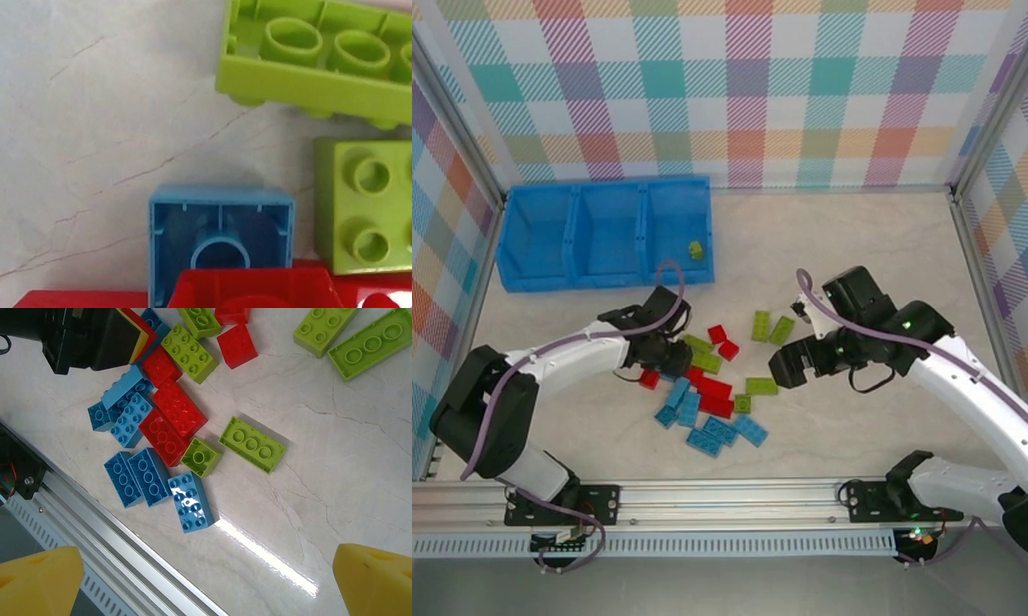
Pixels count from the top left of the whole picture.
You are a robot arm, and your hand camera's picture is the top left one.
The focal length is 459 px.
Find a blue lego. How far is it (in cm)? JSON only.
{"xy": [222, 233], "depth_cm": 10.2}
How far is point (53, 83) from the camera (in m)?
0.114
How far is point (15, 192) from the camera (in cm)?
11.5
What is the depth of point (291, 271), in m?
0.088
